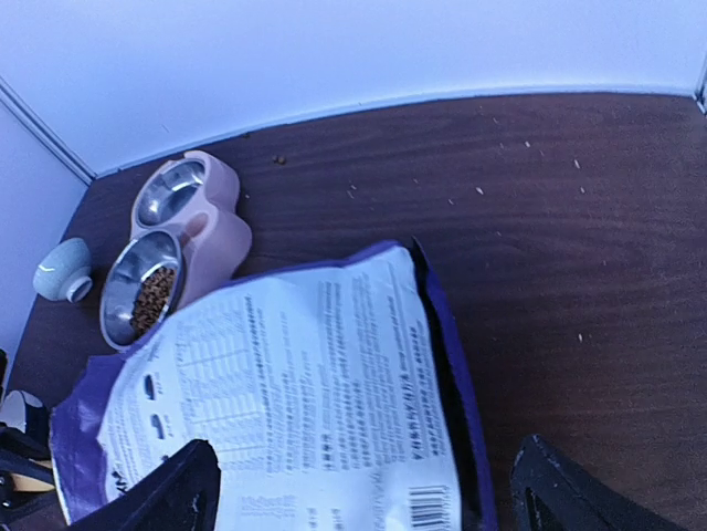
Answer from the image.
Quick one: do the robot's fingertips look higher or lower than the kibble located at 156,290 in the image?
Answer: lower
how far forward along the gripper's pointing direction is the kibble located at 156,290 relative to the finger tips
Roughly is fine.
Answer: 26 cm
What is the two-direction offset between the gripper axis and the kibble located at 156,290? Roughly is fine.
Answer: left: 23 cm / down: 9 cm
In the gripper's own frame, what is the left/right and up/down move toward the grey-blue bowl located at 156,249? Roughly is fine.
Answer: left: 24 cm / down: 5 cm
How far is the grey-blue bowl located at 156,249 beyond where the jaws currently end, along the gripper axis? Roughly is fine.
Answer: 30 cm
